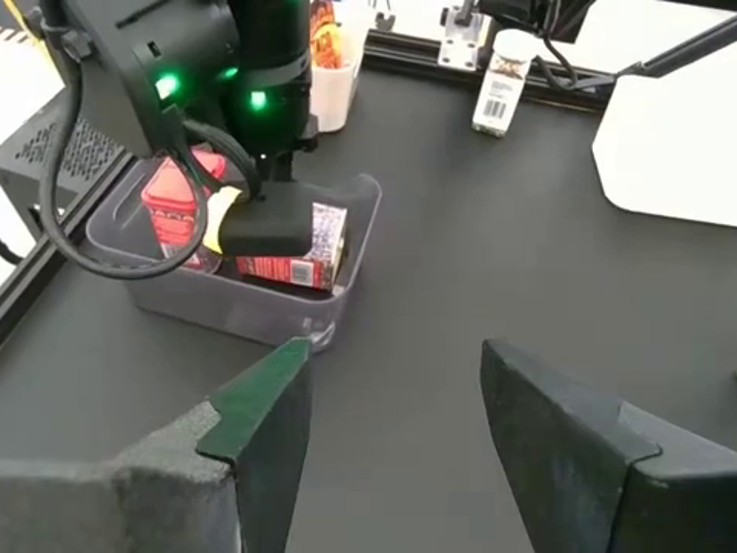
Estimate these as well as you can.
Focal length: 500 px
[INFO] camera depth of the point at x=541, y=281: 18.3 inches.
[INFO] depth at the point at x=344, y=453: 13.6 inches.
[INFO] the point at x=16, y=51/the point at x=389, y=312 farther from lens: The point at x=16, y=51.
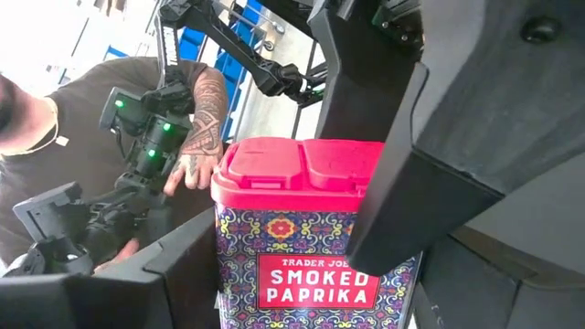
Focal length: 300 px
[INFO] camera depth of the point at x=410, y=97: 2.6 inches.
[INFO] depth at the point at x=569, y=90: 2.1 inches.
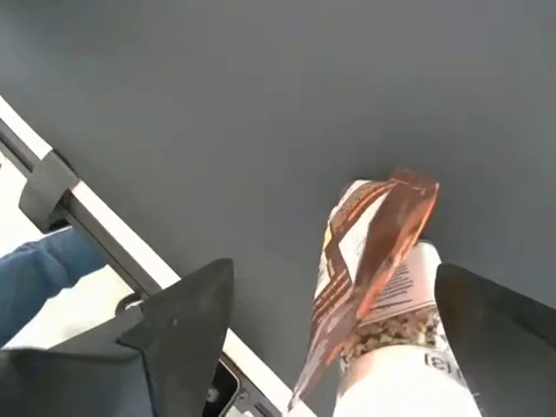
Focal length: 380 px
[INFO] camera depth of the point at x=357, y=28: 7.0 inches.
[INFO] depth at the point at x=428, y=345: 4.1 inches.
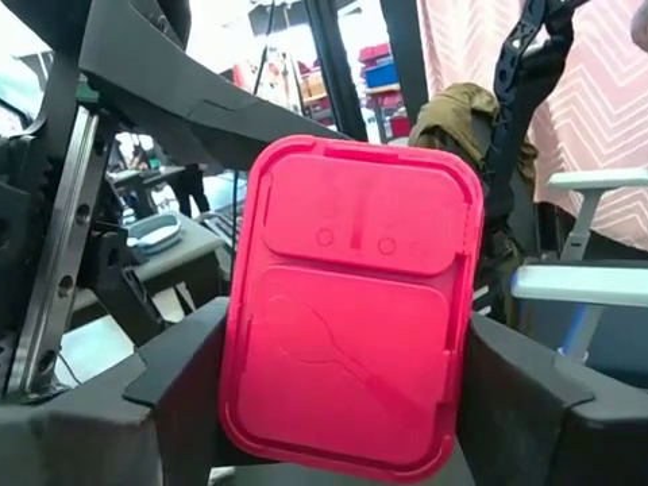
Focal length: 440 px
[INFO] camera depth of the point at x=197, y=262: 38.1 inches.
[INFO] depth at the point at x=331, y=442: 3.2 inches.
